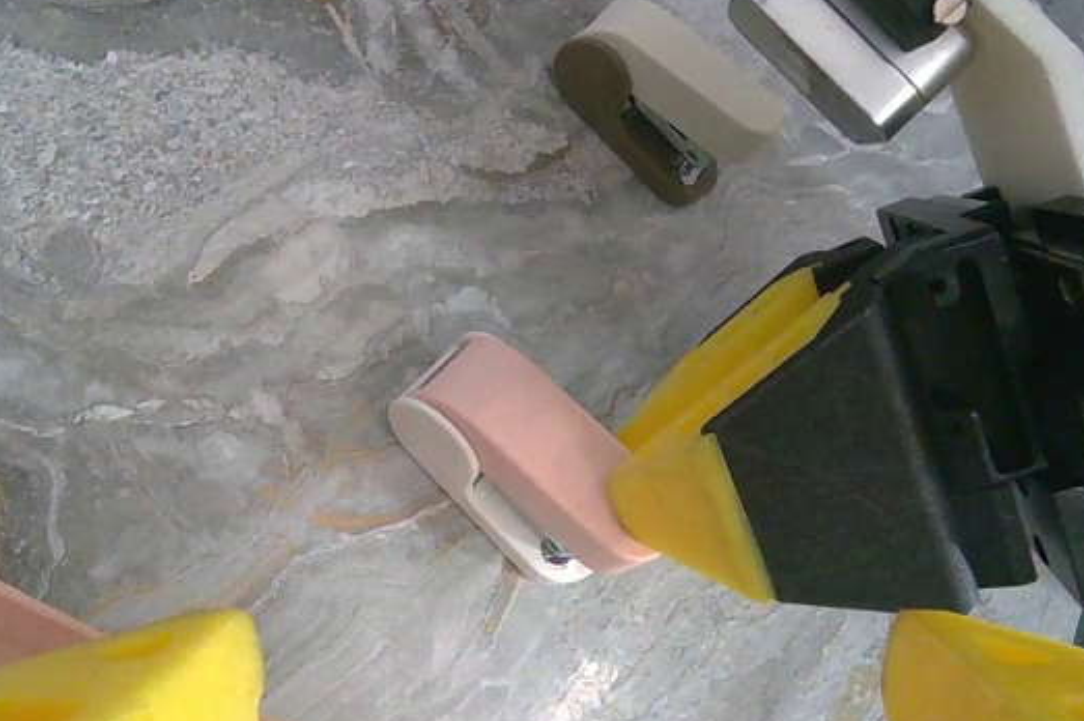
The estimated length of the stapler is 6 cm.
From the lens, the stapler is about 17 cm away.
